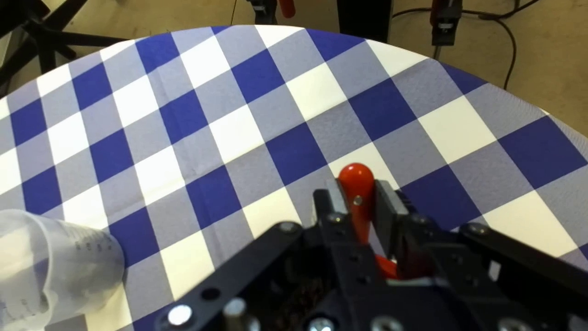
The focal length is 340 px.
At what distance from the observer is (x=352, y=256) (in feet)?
0.33

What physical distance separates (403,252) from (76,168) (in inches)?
13.03

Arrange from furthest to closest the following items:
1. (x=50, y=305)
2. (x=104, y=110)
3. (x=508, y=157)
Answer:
1. (x=104, y=110)
2. (x=508, y=157)
3. (x=50, y=305)

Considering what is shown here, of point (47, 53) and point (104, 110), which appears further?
point (47, 53)

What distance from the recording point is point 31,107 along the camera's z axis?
0.37 metres

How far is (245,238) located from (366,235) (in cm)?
13.2

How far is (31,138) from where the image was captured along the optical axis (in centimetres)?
35.9

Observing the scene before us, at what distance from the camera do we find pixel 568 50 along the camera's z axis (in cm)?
102.8

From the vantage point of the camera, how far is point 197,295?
9.0cm

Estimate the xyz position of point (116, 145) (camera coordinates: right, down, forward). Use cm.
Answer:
(-17.4, -2.0, 33.3)

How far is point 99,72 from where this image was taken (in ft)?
1.19

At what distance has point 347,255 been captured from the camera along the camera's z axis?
100 millimetres

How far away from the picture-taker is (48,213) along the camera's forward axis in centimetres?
32.8

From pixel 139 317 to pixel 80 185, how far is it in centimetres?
14.2

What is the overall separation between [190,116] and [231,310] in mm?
265

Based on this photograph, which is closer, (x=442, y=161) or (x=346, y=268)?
(x=346, y=268)

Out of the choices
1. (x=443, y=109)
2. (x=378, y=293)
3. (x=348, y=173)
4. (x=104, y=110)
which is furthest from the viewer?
(x=104, y=110)

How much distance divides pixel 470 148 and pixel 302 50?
6.67 inches

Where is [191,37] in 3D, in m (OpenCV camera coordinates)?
(-0.106, -0.132, 0.349)

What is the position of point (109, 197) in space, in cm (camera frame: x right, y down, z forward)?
(-17.4, 3.1, 31.8)

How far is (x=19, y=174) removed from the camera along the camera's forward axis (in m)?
0.35

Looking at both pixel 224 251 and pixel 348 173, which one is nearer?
pixel 348 173

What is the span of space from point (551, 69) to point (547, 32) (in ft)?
0.43
